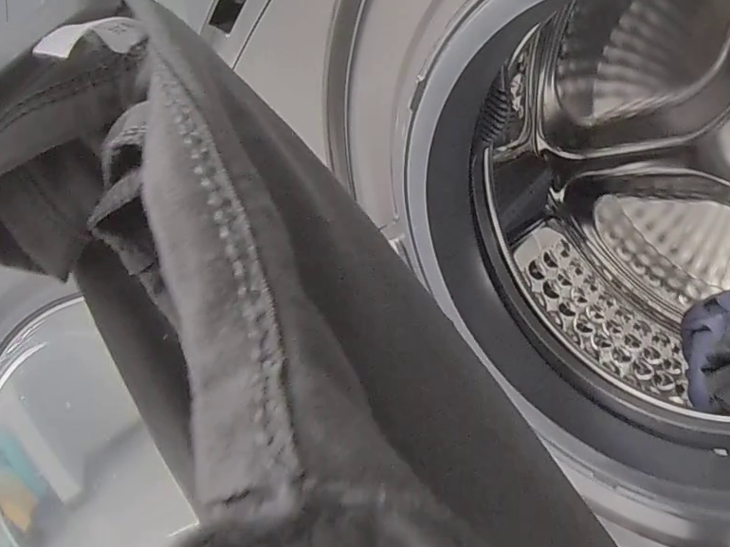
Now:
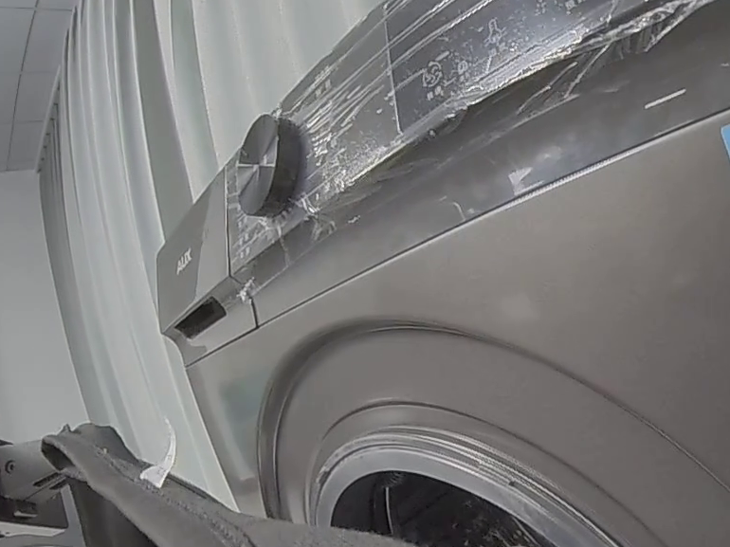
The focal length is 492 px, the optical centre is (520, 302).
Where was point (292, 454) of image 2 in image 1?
[367, 101]
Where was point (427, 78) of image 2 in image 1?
out of view
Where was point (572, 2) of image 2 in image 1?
out of view
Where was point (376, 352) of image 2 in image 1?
out of view
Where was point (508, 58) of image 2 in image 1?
out of view
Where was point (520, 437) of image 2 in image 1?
out of view
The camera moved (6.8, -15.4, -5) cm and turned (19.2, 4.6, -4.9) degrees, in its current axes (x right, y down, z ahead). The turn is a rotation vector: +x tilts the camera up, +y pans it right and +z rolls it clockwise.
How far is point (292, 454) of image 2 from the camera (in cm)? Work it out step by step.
Match in image 1: (367, 101)
Lens distortion: too large to triangulate
Depth by eye ≈ 35.8 cm
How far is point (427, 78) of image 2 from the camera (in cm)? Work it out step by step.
Match in image 1: out of view, so can't triangulate
Depth by eye ≈ 19.3 cm
